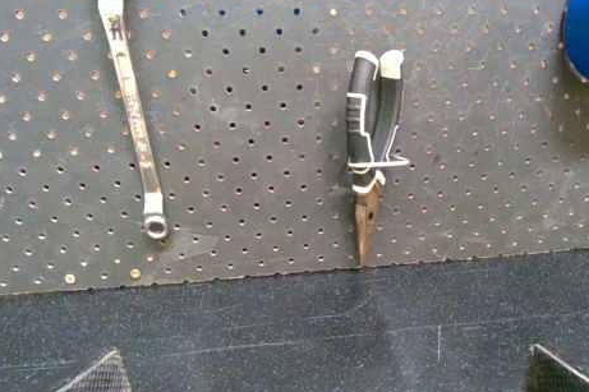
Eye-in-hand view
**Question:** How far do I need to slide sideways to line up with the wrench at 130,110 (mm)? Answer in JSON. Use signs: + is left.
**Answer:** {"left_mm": 144}

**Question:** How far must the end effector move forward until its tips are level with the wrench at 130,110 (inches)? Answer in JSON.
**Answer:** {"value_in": 8.4}

